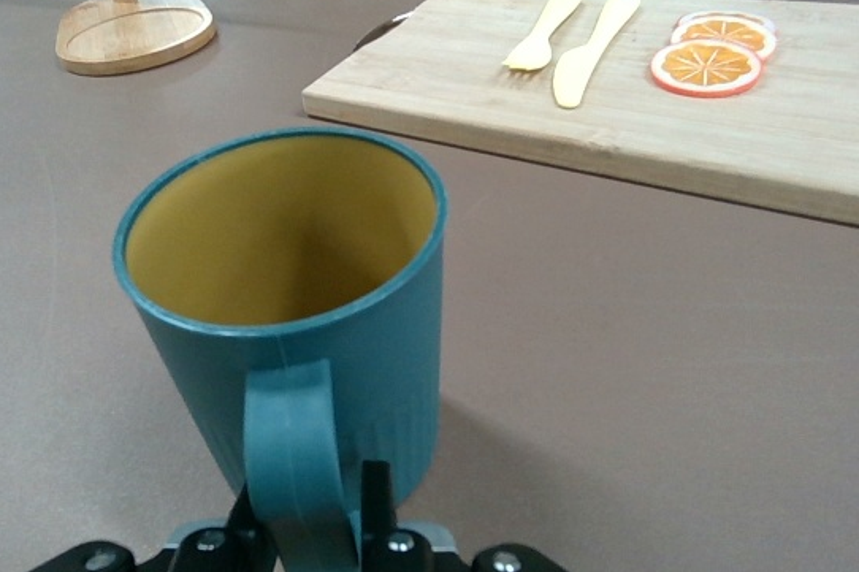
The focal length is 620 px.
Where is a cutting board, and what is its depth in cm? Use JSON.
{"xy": [775, 146], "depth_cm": 29.5}
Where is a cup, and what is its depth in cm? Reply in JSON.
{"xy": [279, 260], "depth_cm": 19.8}
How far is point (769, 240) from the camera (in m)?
0.269
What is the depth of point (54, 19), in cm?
62.9
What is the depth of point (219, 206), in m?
0.180
